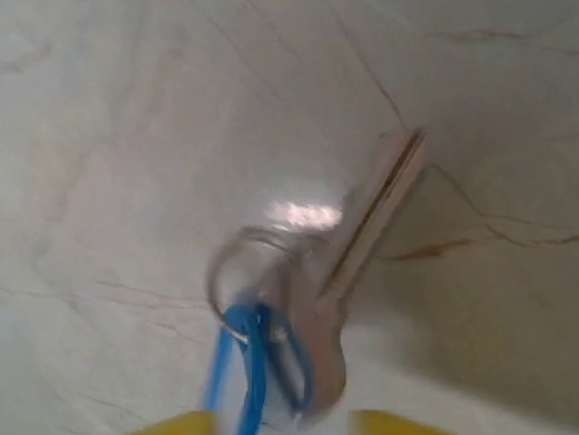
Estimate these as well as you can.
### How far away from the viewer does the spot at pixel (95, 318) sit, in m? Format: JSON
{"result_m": 0.139}

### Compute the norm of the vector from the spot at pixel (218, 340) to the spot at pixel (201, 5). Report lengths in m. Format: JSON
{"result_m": 0.065}

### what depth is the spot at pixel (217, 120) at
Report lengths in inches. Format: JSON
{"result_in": 3.7}

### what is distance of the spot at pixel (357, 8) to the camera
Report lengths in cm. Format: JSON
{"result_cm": 7.6}

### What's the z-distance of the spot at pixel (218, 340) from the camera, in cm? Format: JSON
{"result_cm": 12.1}

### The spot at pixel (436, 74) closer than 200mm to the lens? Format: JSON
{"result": true}

